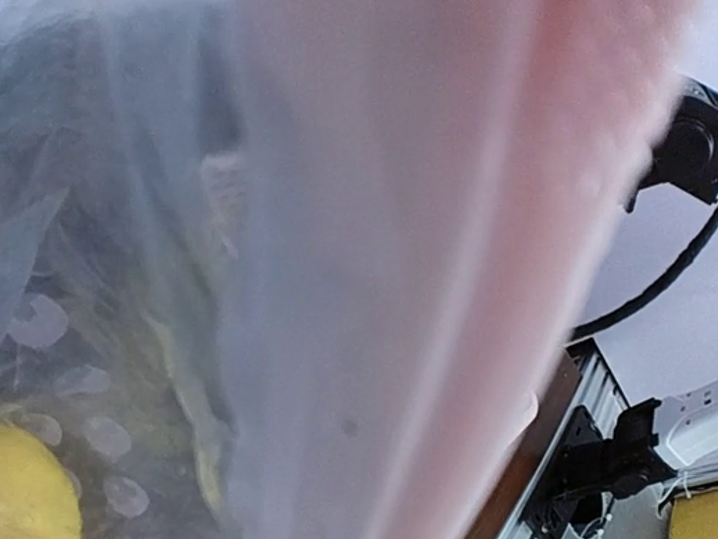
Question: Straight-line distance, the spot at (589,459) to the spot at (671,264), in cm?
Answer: My estimate is 25.1 cm.

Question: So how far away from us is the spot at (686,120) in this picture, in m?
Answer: 0.207 m.

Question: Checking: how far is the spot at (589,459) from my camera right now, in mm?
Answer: Roughly 452 mm from the viewpoint.

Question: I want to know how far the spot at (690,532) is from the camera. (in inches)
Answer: I'd say 20.9 in.

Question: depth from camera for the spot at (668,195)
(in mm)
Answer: Looks like 478 mm.

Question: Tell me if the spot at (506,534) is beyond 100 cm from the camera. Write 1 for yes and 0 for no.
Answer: 0

